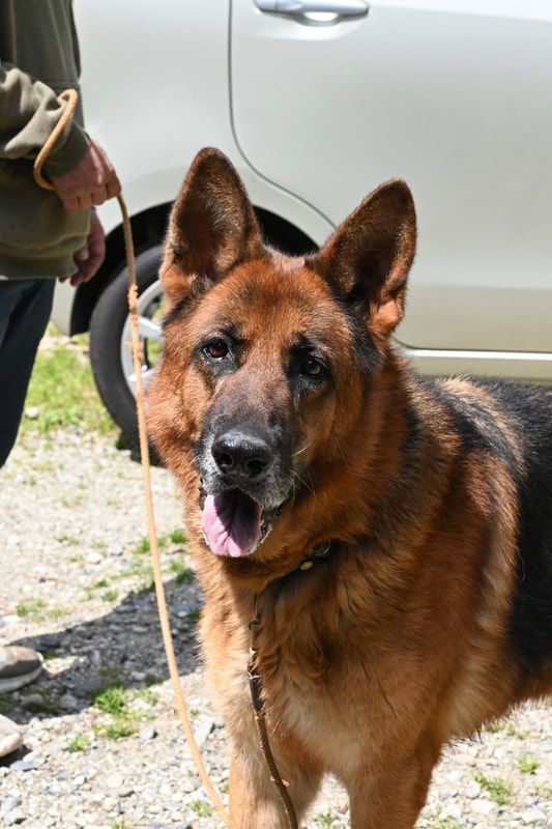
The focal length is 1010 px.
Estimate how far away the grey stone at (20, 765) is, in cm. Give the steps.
Edges: (10, 765), (34, 767)
Real size ≈ 8.1 cm
Size in pixels = √((34 − 10)² + (767 − 765)²) = 24 px
Depth = focal length × real size / size in pixels = 1010 × 8.1 / 24 = 340.9 cm
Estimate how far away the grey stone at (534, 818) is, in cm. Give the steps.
Edges: (520, 817), (547, 817)
Real size ≈ 8.9 cm
Size in pixels = 547 − 520 = 27 px
Depth = focal length × real size / size in pixels = 1010 × 8.9 / 27 = 332.9 cm
